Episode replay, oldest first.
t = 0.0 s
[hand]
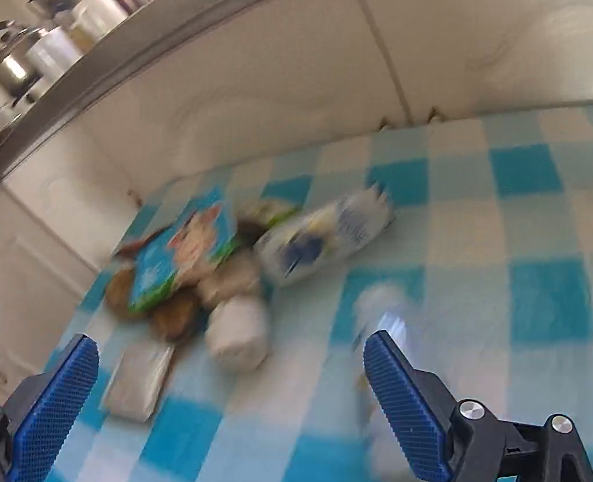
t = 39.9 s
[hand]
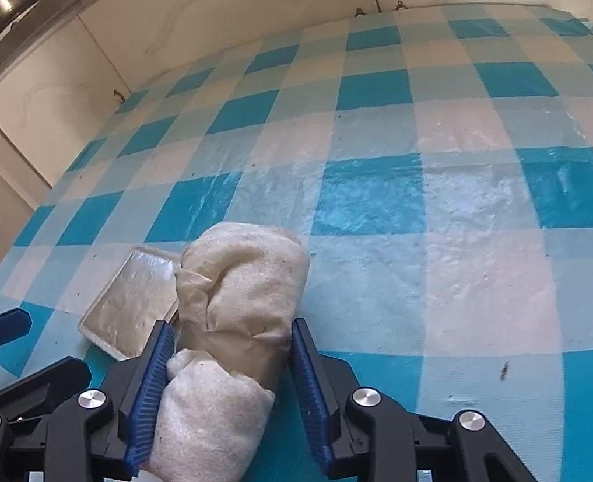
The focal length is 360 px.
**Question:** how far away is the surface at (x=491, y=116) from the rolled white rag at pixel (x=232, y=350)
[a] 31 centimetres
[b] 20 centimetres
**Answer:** b

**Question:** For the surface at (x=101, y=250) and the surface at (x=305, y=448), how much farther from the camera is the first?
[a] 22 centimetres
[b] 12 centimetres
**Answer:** b

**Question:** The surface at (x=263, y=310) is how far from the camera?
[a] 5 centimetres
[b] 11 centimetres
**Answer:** b

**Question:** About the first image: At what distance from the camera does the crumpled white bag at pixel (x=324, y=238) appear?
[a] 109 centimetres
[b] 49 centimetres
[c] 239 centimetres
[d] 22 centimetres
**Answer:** d

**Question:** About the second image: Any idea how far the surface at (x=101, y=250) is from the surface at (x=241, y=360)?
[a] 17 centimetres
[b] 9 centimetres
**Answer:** a

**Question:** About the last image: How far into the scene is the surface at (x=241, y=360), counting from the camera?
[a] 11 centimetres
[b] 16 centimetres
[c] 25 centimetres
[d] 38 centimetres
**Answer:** a

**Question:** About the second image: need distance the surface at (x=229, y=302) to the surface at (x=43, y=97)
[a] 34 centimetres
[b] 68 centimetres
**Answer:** b

